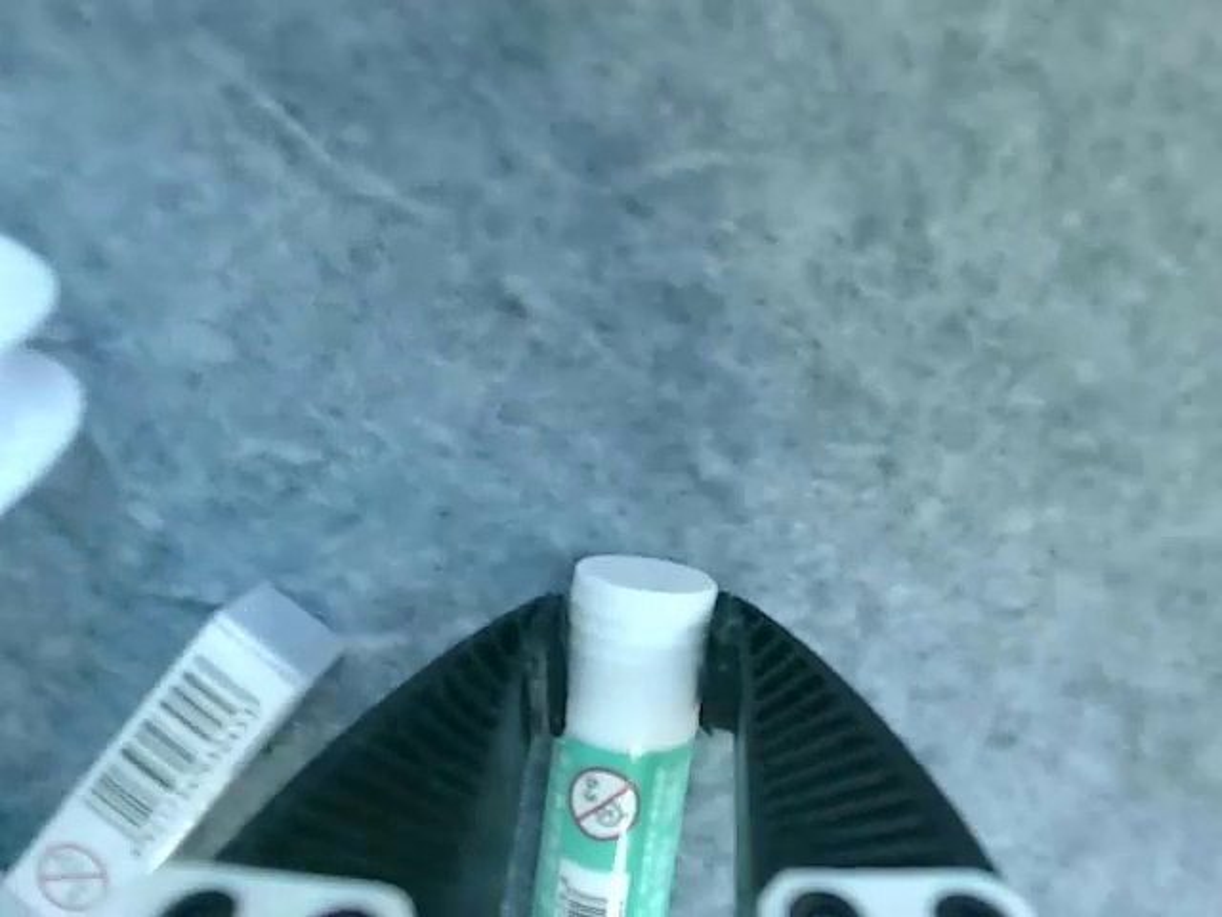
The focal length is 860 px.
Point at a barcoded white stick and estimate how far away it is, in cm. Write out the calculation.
Position in the image: (174, 767)
Edges: (126, 724), (215, 799)
Apparent size = √((215 - 126)² + (799 - 724)²) = 116 px
True size ≈ 1.5 cm
Distance = focal length · true size / apparent size = 860 · 1.5 / 116 = 11.1 cm
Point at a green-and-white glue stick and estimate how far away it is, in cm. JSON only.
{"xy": [631, 652], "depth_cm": 11.2}
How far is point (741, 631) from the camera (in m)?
0.114
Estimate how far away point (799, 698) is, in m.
0.103
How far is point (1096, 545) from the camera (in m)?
0.128
